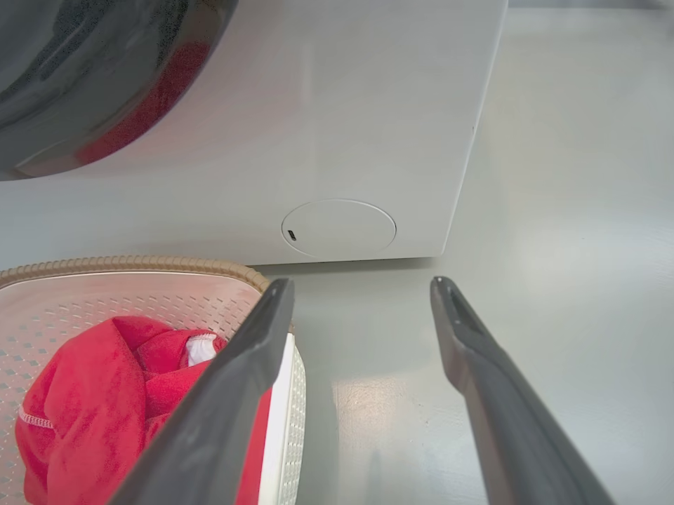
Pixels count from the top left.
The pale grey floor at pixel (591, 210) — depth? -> 46 centimeters
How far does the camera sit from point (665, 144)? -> 51 centimeters
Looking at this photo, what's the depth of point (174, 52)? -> 19 centimeters
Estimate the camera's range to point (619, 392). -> 33 centimeters
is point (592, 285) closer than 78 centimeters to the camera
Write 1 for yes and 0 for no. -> 1
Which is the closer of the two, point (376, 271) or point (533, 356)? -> point (533, 356)
